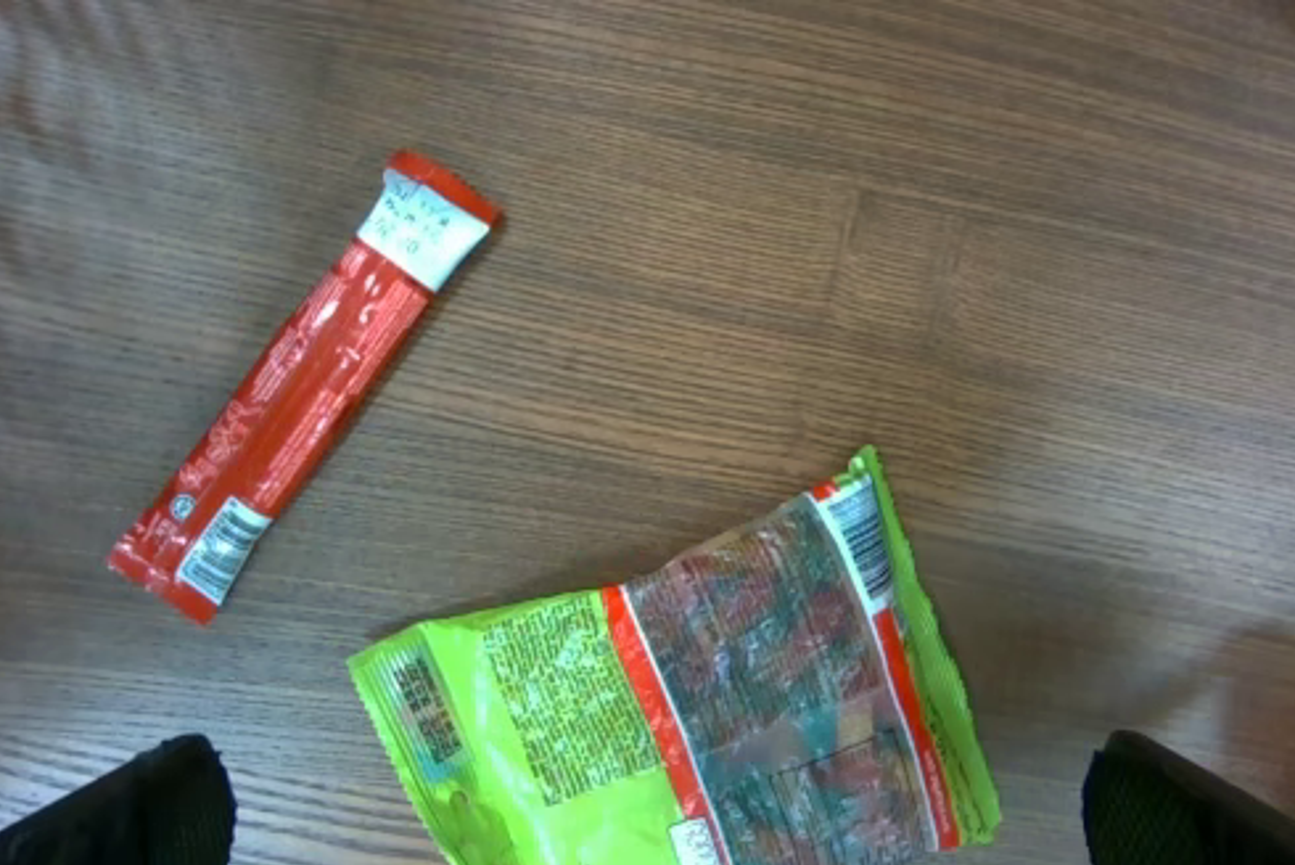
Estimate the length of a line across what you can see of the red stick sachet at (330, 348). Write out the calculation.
Actual size ≈ 15.1 cm
Endpoints: (157, 590), (453, 178)
Size in the image = √((453 − 157)² + (590 − 178)²) = 507 px
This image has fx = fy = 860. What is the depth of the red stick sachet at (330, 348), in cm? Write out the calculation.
Depth = focal length × actual size ÷ size in the image = 860 × 15.1 ÷ 507 = 25.6 cm
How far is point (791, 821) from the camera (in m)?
0.26
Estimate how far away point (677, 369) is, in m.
0.27
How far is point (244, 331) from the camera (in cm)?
25.3
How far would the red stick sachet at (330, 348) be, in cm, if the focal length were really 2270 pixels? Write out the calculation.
Depth = focal length × actual size ÷ size in the image = 2270 × 15.1 ÷ 507 = 67.6 cm
